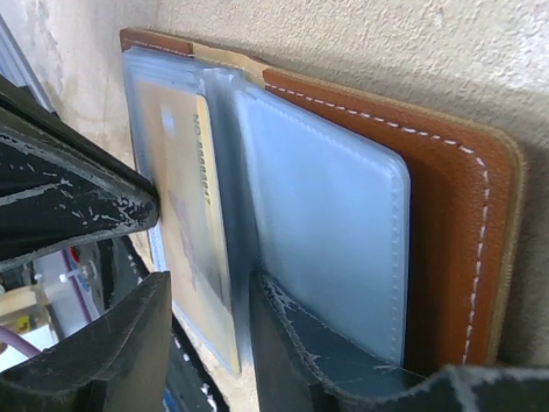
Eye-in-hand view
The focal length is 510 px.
the surface at [218, 16] range from camera - 13 centimeters
the surface at [315, 59] range from camera - 11 centimeters
the surface at [27, 120] range from camera - 14 centimeters
